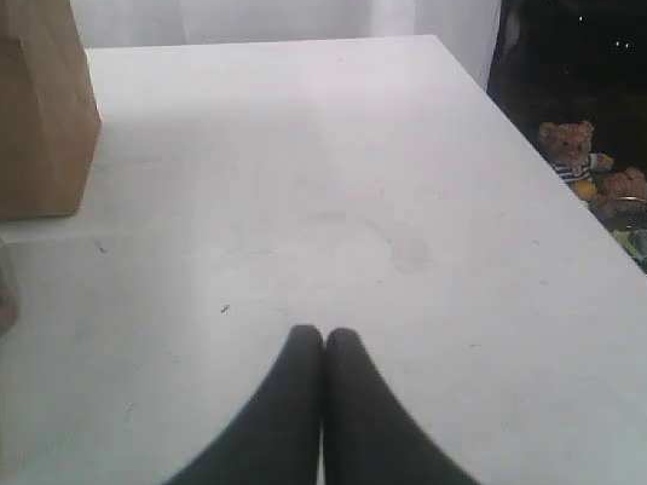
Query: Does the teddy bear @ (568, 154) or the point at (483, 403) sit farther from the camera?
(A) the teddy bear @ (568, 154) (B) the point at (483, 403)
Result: (A)
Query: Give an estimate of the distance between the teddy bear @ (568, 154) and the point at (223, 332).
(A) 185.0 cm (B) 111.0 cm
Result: (B)
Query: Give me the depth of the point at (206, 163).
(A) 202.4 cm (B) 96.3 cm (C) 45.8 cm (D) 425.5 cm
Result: (C)
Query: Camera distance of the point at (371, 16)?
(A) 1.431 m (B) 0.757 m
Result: (B)
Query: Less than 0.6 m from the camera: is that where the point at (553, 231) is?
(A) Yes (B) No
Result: (A)
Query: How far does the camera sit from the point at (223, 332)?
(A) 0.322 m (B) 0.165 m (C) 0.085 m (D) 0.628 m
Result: (A)
